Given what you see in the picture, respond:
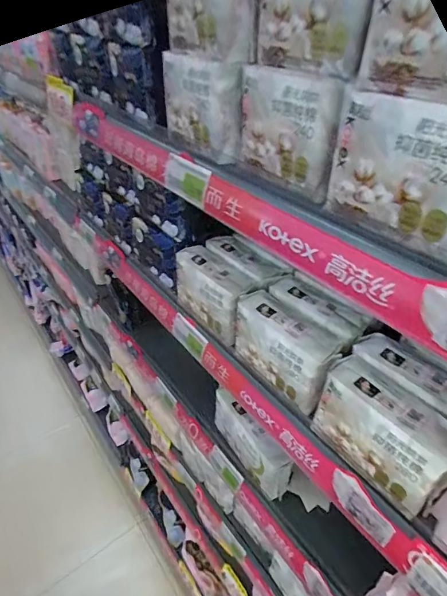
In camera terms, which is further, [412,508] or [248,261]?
[248,261]

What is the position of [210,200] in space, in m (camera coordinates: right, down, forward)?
(-0.013, -0.100, 0.393)

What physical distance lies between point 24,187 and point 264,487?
3.649 feet

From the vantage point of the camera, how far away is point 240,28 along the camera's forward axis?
1.030ft

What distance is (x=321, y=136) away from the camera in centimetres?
28.5

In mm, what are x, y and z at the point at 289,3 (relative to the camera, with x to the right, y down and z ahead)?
(47, -211, 275)

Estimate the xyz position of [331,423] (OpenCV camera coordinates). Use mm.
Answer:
(112, 130, 398)

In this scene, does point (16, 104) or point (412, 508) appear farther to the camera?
point (16, 104)

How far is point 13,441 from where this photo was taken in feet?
5.999

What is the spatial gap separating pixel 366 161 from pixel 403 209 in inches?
1.58

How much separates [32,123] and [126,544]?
1.324m

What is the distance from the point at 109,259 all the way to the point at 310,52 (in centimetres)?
53.4

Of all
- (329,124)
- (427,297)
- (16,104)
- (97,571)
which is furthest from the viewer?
(97,571)

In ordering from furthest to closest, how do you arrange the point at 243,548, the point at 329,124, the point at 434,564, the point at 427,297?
the point at 243,548, the point at 434,564, the point at 329,124, the point at 427,297

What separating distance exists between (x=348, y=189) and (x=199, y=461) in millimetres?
660

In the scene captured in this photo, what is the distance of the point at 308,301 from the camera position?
467 millimetres

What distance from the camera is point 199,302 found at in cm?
53.5

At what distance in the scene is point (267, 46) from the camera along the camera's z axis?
1.001 ft

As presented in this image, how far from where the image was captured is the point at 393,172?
0.804 ft

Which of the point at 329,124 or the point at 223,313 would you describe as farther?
the point at 223,313

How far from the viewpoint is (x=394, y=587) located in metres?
0.446

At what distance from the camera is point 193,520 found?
1032mm

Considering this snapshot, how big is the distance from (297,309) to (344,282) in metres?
0.170
